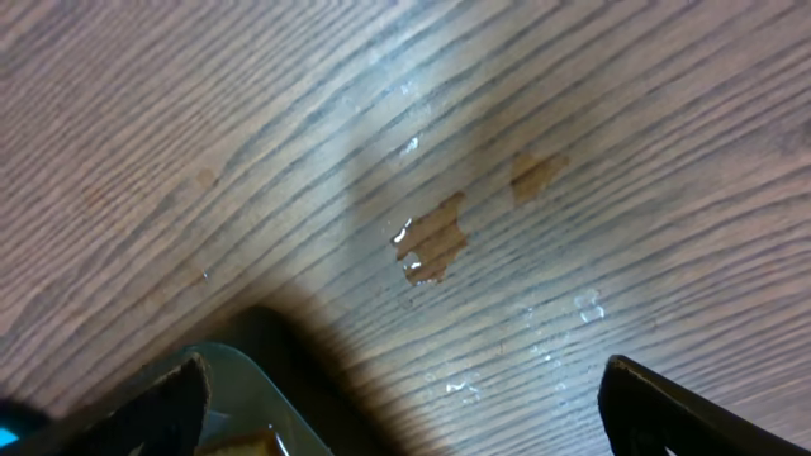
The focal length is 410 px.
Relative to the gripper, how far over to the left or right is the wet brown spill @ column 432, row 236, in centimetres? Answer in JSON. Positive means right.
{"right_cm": 1.3}
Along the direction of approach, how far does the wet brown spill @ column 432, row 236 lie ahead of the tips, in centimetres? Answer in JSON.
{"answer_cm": 9.7}
